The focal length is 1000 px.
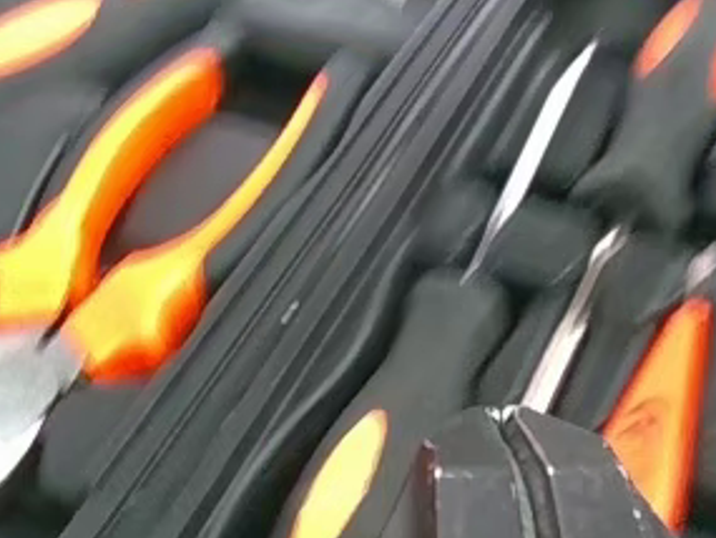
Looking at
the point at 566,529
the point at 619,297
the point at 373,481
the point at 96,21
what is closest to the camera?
the point at 566,529

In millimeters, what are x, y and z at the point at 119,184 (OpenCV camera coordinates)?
(-50, -17, 218)

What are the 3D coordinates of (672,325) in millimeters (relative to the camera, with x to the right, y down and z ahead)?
(58, 10, 182)

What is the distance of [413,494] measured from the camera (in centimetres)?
7.5

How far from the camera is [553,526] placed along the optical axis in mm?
68

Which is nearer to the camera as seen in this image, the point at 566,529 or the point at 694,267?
the point at 566,529

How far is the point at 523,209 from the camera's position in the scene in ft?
0.68

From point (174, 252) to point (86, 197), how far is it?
0.084 feet

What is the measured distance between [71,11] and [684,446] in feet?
0.59

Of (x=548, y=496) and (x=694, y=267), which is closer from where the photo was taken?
(x=548, y=496)

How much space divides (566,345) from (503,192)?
4.8 centimetres

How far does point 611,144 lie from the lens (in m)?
0.22

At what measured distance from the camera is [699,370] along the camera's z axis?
6.85 inches

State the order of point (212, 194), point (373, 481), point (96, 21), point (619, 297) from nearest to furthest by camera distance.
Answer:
point (373, 481)
point (619, 297)
point (212, 194)
point (96, 21)

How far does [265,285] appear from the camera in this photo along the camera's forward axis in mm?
187

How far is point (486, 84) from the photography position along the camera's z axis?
0.24 meters

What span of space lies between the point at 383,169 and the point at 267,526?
8.3cm

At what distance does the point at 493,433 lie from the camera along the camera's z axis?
8.0 centimetres

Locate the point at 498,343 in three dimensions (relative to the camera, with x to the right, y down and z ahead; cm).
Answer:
(2.7, 1.4, 18.8)

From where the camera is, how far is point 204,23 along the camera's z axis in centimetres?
26.0

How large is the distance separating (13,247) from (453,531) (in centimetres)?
15.5

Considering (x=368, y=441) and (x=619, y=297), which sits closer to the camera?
(x=368, y=441)

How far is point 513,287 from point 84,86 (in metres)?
0.11
